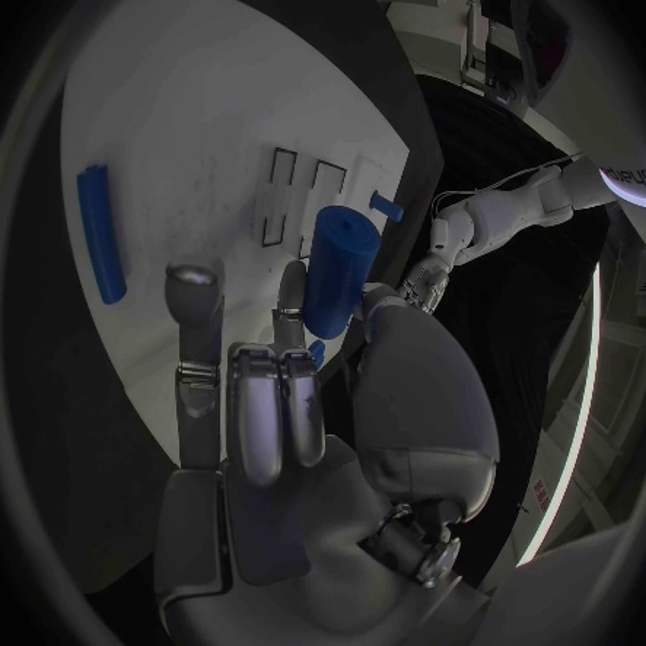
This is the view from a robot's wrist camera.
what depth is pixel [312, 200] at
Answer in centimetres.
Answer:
14.4 centimetres
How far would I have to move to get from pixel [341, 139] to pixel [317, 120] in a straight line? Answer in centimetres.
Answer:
3.8 centimetres
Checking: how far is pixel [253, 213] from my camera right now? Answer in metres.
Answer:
0.126 metres
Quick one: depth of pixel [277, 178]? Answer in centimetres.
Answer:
11.6 centimetres
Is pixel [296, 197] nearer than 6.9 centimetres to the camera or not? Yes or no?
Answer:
no
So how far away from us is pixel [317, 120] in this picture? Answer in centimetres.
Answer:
12.3 centimetres
